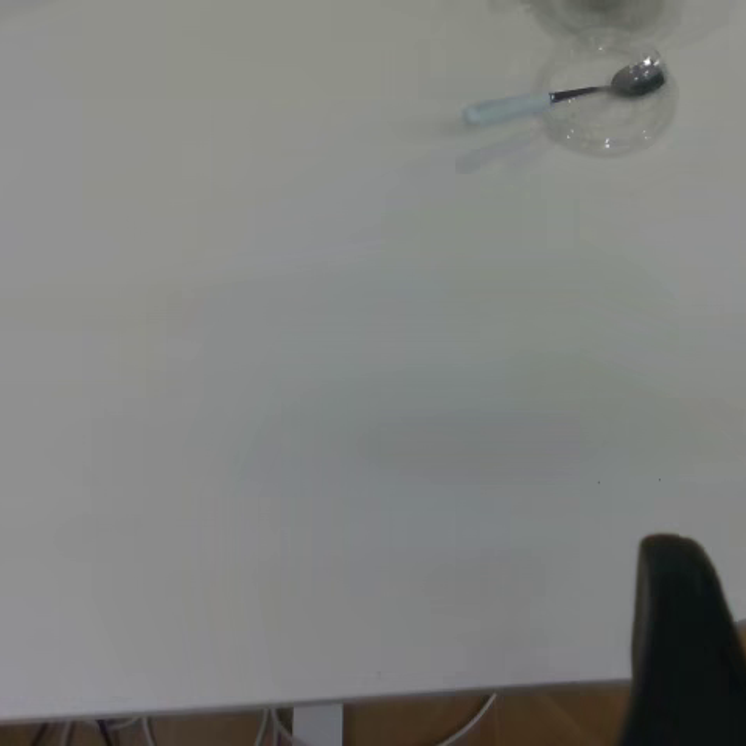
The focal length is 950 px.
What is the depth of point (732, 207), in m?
0.558
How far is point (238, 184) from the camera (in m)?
0.567
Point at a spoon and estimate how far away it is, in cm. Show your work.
Pixel: (641, 78)
Edges: (471, 124), (665, 70)
Apparent span = √((665 - 471)² + (124 - 70)²) = 201 px
True span ≈ 12.7 cm
Depth = focal length × true span / apparent span = 950 × 12.7 / 201 = 60.0 cm
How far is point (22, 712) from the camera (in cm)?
44.1
